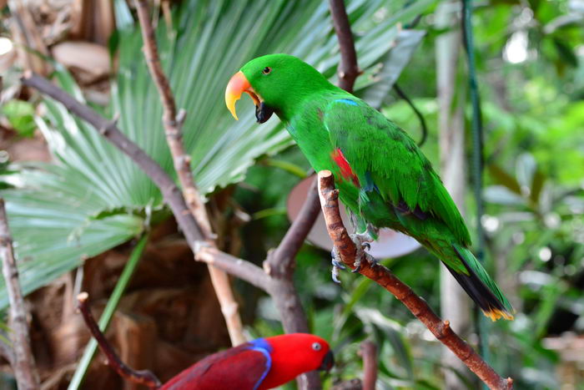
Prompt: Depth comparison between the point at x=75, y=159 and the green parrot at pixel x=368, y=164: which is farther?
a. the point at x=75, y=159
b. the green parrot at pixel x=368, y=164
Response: a

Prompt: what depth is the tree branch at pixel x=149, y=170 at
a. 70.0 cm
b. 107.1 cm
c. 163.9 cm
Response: b

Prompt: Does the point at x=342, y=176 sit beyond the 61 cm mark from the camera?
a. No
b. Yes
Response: b

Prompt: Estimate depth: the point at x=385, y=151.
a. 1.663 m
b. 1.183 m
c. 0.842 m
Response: c

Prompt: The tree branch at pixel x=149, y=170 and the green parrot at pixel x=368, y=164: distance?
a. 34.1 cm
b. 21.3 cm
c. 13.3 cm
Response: a

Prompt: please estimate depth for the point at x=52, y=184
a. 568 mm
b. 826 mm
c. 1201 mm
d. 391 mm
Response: c

